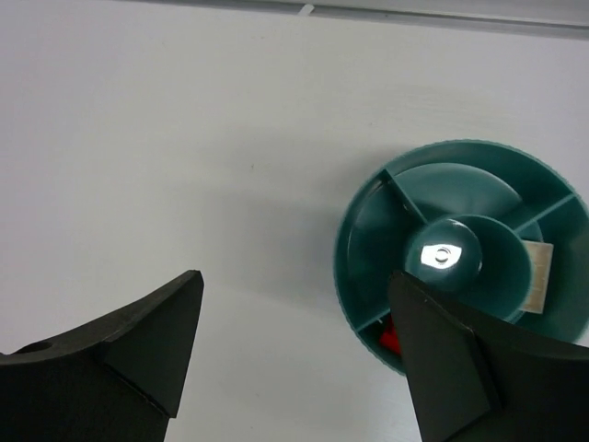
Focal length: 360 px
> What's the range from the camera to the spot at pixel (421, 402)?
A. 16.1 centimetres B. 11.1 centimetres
B
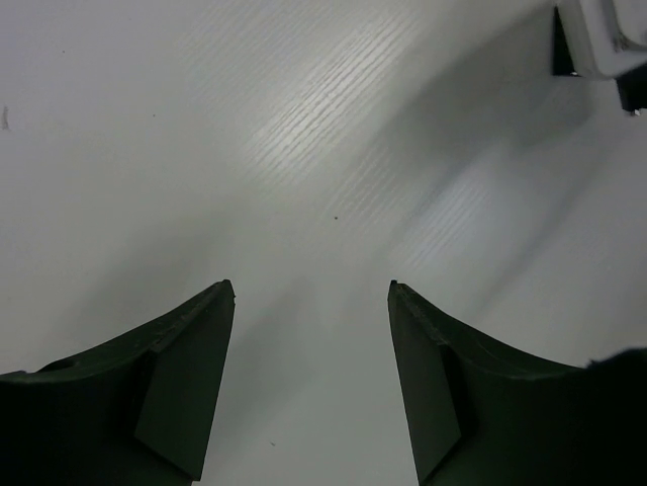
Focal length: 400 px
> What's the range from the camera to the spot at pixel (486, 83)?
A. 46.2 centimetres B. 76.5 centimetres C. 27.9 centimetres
C
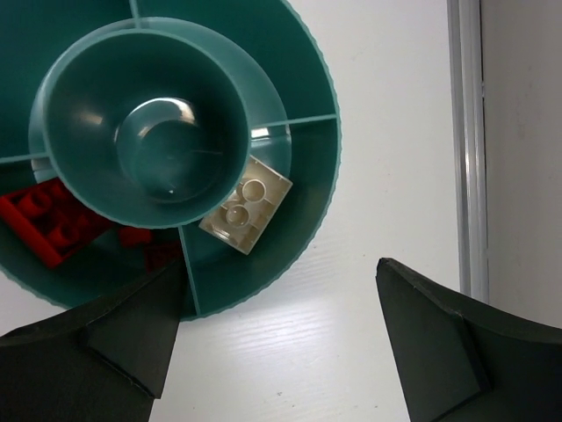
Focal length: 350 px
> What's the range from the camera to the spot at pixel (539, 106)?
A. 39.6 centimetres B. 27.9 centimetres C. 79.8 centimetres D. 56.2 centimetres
B
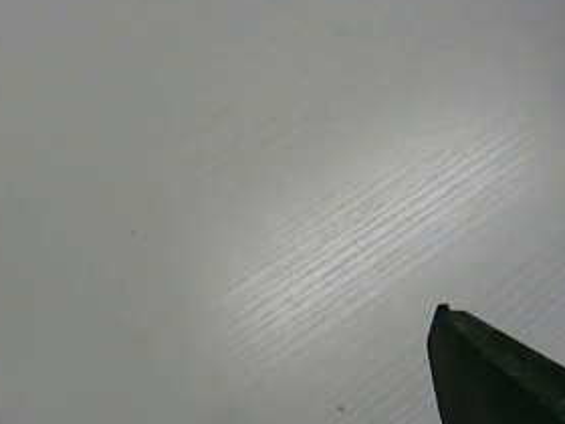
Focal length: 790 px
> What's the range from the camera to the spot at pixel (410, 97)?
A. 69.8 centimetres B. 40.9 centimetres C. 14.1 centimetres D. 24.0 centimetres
B
